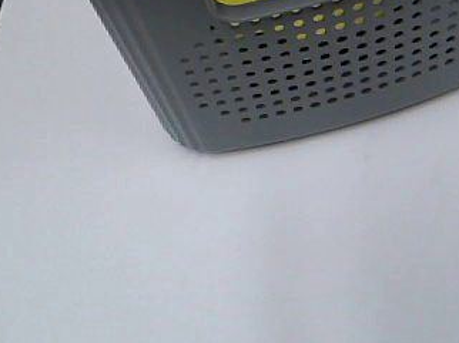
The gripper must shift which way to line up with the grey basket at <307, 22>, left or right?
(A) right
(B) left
(A)
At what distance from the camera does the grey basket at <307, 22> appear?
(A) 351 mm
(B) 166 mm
(A)
